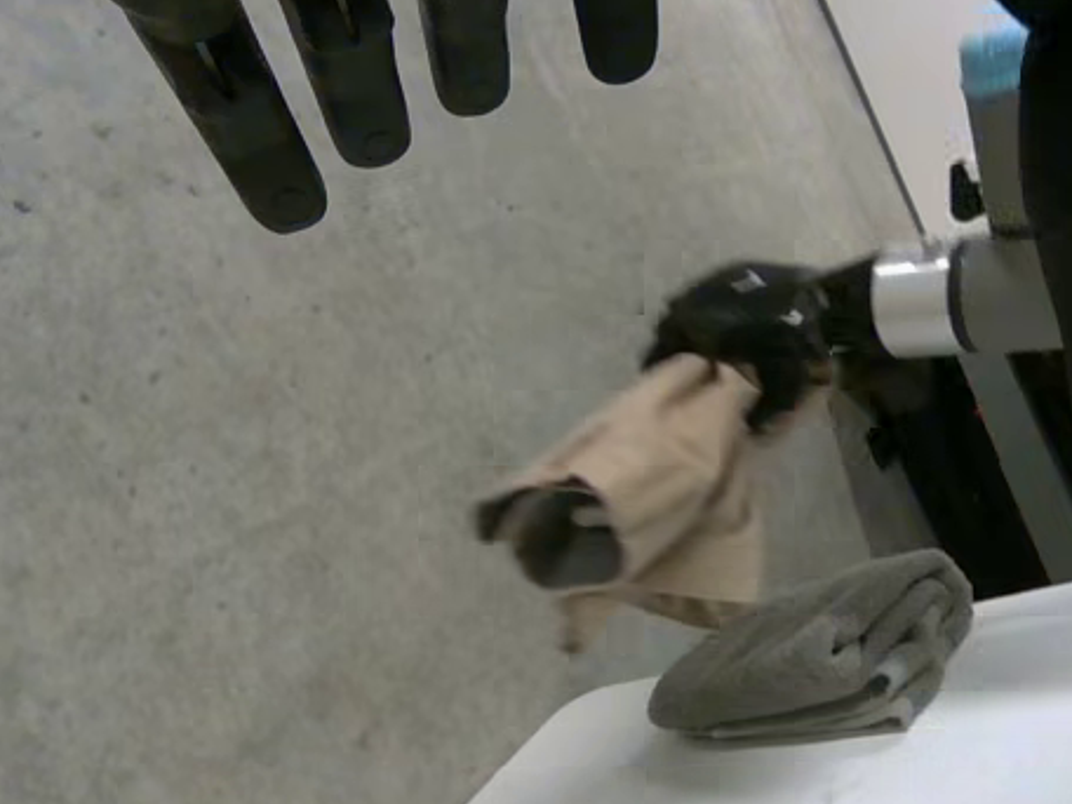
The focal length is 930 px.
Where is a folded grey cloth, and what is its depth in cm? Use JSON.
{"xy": [826, 652], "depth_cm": 60.4}
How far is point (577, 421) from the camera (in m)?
1.132
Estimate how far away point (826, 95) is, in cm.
235.7
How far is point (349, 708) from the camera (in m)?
0.767
